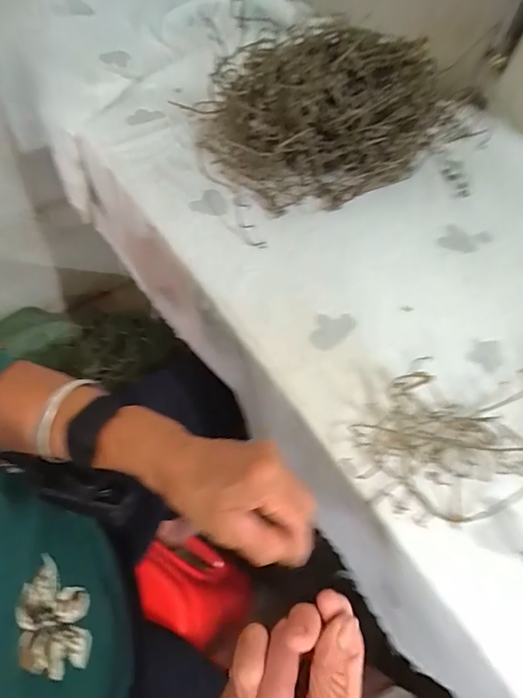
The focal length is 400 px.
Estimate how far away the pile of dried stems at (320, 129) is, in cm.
47.5
